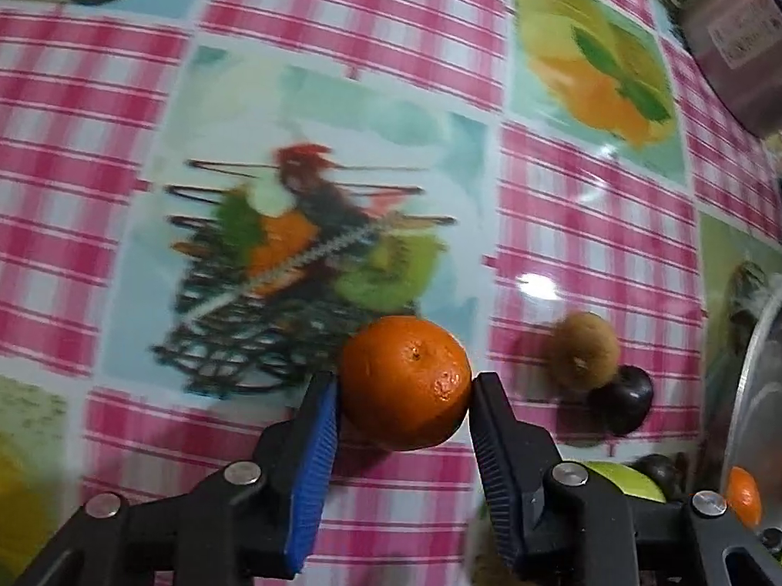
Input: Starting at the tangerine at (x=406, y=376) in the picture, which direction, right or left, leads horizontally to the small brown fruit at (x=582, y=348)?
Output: right
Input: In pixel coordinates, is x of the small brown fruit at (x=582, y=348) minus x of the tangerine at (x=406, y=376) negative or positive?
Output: positive
